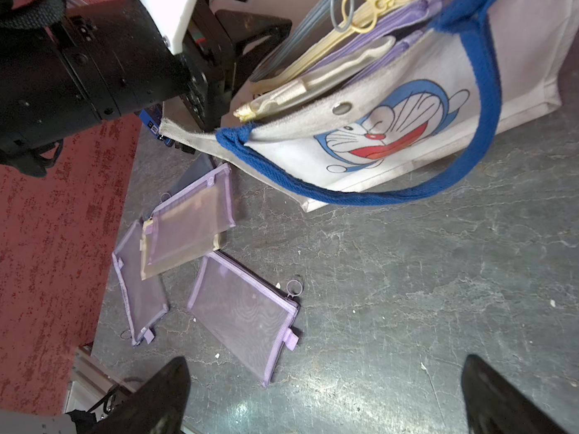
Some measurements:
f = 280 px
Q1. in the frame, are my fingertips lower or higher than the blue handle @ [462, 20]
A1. lower

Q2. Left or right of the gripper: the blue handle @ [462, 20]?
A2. right

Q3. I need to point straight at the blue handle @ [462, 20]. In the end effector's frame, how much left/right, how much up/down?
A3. 6.8 cm right; 10.7 cm up

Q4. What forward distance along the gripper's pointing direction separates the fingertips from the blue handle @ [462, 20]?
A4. 9.9 cm

